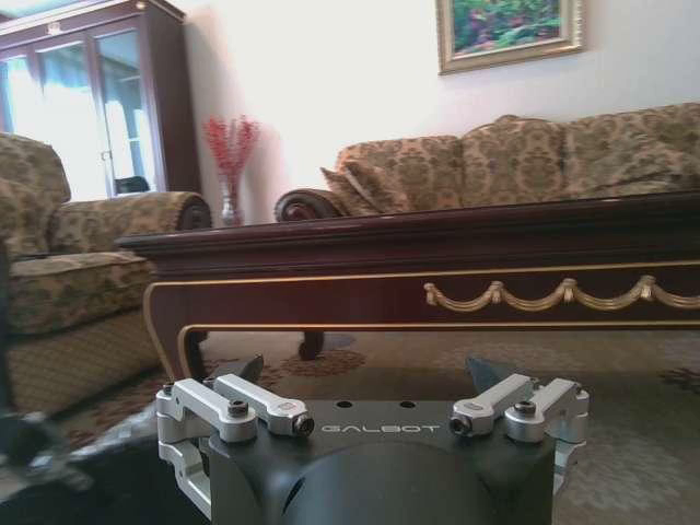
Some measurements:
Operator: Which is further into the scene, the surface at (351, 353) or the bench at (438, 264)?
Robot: The surface at (351, 353).
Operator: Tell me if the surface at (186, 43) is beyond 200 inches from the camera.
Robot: no
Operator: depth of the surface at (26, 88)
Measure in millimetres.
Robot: Roughly 3015 millimetres from the viewpoint.
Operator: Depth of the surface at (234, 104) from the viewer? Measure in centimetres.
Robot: Roughly 303.3 centimetres.
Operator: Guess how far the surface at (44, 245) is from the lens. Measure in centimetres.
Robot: 161.7 centimetres or so.
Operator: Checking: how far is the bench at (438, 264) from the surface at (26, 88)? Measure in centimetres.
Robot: Just about 356.0 centimetres.
